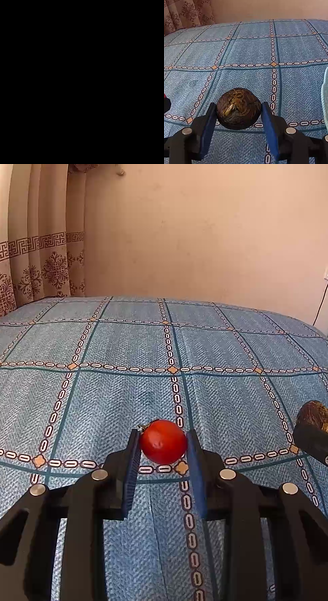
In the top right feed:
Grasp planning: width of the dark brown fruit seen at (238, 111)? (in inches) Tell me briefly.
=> 1.6 inches or so.
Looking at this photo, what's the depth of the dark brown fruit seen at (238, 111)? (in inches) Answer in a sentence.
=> That's 4.1 inches.
